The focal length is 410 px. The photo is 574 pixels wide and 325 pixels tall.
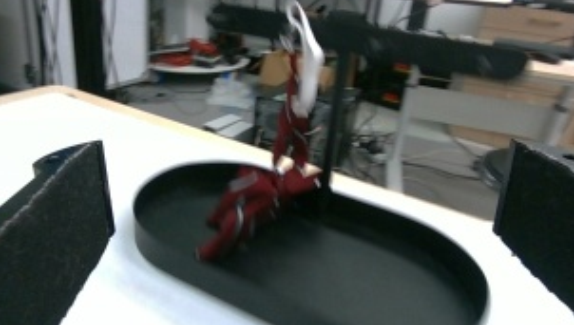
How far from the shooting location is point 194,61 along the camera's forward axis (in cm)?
301.4

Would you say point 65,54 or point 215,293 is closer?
point 215,293

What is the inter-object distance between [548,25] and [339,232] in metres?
2.25

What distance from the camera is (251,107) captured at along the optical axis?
2723 mm

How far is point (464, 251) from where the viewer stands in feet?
1.13

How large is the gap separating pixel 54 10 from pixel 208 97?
1.60 m

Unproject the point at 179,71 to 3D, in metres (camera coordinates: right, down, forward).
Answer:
(-0.772, -0.656, 2.892)

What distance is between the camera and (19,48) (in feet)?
6.67

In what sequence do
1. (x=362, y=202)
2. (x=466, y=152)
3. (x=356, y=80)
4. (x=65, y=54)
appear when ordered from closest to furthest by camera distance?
1. (x=362, y=202)
2. (x=65, y=54)
3. (x=466, y=152)
4. (x=356, y=80)

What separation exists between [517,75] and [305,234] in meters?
0.21

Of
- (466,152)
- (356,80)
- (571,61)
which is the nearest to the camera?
(571,61)

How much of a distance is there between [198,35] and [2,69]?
1462 millimetres

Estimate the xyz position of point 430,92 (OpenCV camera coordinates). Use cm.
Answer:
(62.4, -30.9, 183.8)

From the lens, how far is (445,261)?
36.1 centimetres

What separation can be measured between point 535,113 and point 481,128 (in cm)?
20.4

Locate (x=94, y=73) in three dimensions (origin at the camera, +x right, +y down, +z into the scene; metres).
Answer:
(-0.689, -0.318, 1.412)

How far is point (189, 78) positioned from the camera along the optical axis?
3.20 m

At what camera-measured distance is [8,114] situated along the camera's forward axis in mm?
555

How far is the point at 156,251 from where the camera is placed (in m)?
0.31

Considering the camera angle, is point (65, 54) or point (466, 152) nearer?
point (65, 54)

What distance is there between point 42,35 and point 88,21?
6.73 inches

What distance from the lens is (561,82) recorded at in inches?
50.40

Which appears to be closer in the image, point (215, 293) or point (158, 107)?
point (215, 293)
